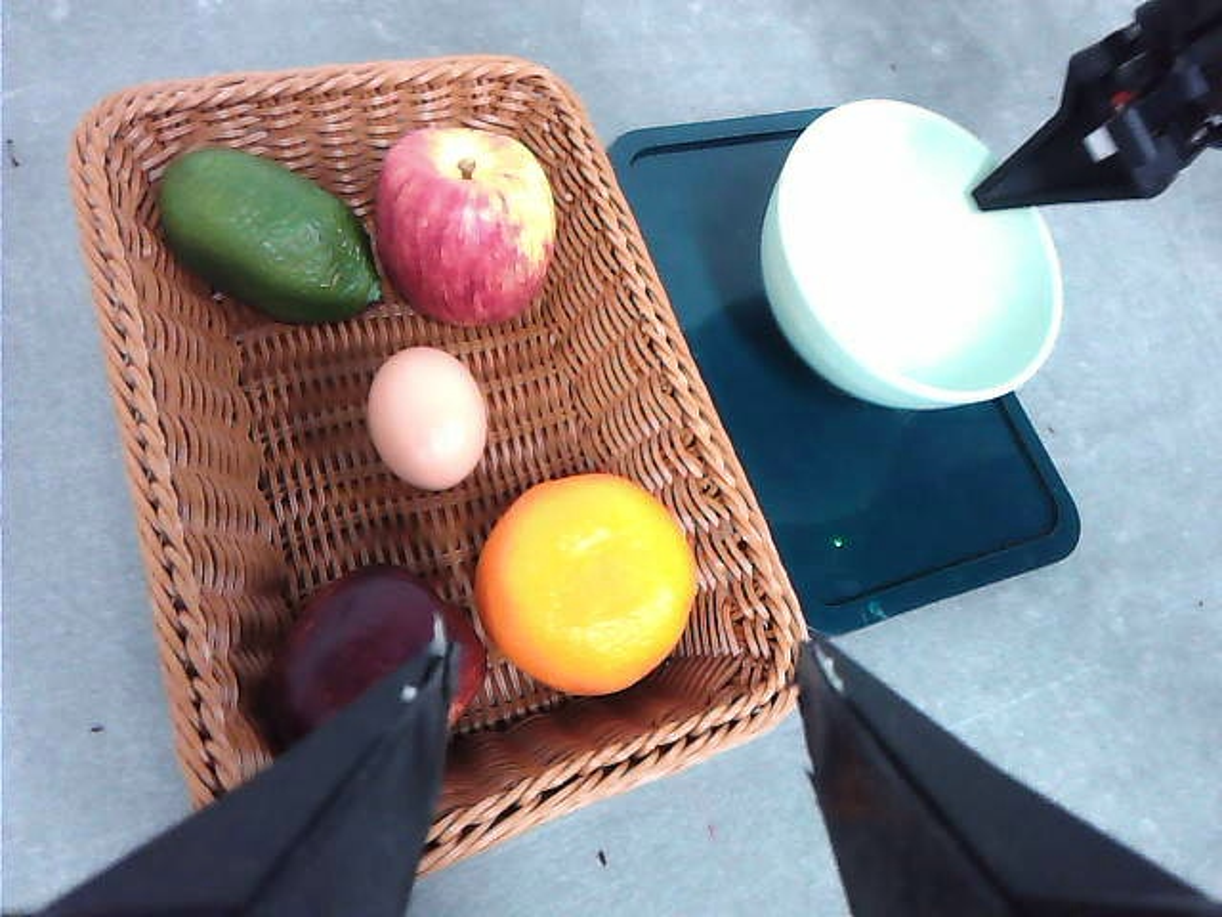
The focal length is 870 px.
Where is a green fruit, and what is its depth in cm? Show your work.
Position in the image: (277, 243)
Opposite edges: (239, 299), (301, 176)
Span in pixels = sqrt((301 - 239)**2 + (299 - 176)**2) = 138 px
Actual span ~ 5.3 cm
Distance = focal length * actual span / span in pixels = 870 * 5.3 / 138 = 33.4 cm
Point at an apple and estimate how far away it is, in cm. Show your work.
Position in the image: (464, 211)
Opposite edges: (464, 128), (464, 323)
Span in pixels = 323 - 128 = 195 px
Actual span ~ 7.6 cm
Distance = focal length * actual span / span in pixels = 870 * 7.6 / 195 = 33.9 cm
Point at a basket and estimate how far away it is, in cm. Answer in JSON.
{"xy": [264, 495], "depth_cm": 33.1}
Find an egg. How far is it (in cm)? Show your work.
Position in the image: (426, 402)
Opposite edges: (426, 348), (426, 488)
Span in pixels = 488 - 348 = 140 px
Actual span ~ 5.5 cm
Distance = focal length * actual span / span in pixels = 870 * 5.5 / 140 = 34.2 cm
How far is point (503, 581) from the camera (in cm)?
28.9
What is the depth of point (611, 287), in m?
0.36
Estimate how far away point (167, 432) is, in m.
0.29
